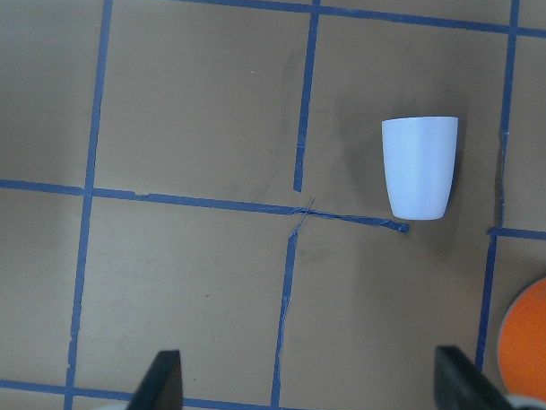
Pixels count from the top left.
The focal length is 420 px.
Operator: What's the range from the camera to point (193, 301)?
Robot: 49.2 cm
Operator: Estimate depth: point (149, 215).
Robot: 49.1 cm
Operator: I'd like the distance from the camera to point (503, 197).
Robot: 49.5 cm
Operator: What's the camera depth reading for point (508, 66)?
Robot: 49.3 cm
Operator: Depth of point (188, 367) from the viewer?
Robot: 49.3 cm
